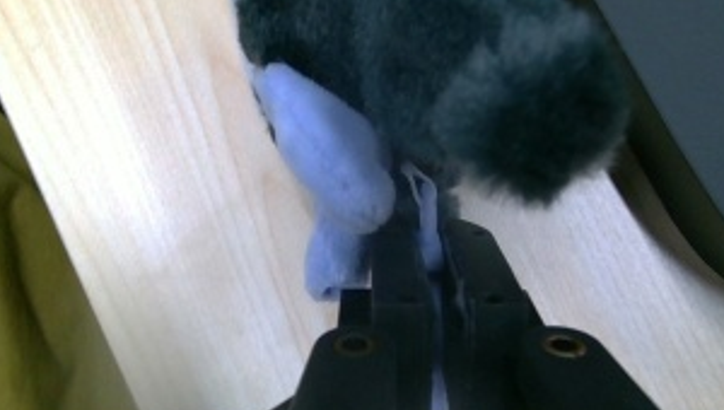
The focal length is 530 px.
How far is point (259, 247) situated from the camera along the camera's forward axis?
0.517 feet

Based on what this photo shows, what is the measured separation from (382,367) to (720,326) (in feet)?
0.375

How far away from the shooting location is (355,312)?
0.282 ft

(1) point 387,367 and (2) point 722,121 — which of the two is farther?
(2) point 722,121

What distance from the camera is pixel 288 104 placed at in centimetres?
9.6

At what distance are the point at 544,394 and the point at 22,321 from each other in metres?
0.227

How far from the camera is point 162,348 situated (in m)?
0.164

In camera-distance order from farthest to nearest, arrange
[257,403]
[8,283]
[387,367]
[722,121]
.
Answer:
[8,283] > [257,403] > [722,121] > [387,367]

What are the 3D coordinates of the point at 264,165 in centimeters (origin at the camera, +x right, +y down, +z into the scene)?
(-2.9, -1.2, 15.7)

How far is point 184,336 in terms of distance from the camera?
16.2 centimetres

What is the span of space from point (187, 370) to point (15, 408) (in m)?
0.101

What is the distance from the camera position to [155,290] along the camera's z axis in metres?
0.164

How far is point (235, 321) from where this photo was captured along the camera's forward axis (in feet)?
0.522

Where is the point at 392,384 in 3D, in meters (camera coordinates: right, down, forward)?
(0.004, 0.022, 0.062)

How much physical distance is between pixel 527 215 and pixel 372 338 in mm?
86

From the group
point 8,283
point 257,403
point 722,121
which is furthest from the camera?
point 8,283

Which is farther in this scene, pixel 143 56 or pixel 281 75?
pixel 143 56

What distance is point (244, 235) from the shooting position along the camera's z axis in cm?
15.8

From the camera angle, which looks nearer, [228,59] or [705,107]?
[705,107]

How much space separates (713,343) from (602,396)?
0.329 feet

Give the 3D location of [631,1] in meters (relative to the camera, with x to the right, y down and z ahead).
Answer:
(0.071, -0.053, 0.137)

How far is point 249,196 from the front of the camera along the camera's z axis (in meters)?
0.158
